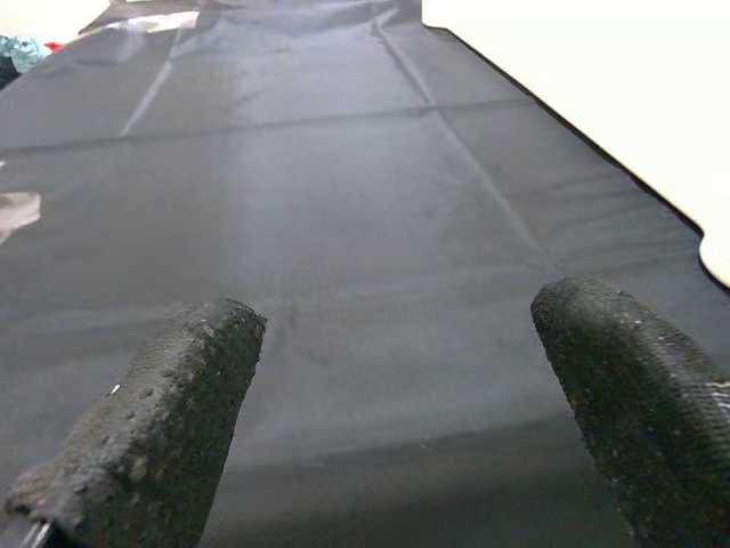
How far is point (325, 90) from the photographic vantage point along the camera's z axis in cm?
48.2

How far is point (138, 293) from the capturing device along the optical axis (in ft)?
0.848

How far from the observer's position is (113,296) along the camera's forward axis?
256 mm

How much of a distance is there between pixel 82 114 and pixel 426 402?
1.468ft

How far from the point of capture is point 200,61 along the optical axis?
566mm

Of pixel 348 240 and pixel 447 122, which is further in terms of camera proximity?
pixel 447 122

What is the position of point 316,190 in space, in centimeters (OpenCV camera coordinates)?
(-3.7, -6.1, 33.8)

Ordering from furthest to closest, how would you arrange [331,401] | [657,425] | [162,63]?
[162,63] → [331,401] → [657,425]

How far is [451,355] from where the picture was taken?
0.222m

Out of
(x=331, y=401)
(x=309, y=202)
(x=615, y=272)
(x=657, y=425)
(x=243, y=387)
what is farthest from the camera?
(x=309, y=202)

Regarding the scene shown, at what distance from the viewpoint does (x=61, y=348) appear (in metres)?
0.228

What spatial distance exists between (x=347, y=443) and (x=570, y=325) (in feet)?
0.431

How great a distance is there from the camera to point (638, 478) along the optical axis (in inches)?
2.75

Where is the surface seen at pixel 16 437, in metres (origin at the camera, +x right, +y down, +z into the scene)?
(-0.147, 0.069, 0.193)

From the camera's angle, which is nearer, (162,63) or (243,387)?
(243,387)

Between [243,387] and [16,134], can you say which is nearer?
[243,387]

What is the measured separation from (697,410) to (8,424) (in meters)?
0.244

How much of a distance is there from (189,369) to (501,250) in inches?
9.51

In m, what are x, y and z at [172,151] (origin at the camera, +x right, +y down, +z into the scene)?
(-0.165, -0.103, 0.390)

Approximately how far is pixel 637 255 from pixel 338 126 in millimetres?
265

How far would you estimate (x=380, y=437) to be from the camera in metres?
0.194

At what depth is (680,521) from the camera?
6.2 centimetres

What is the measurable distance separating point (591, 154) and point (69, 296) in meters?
0.376
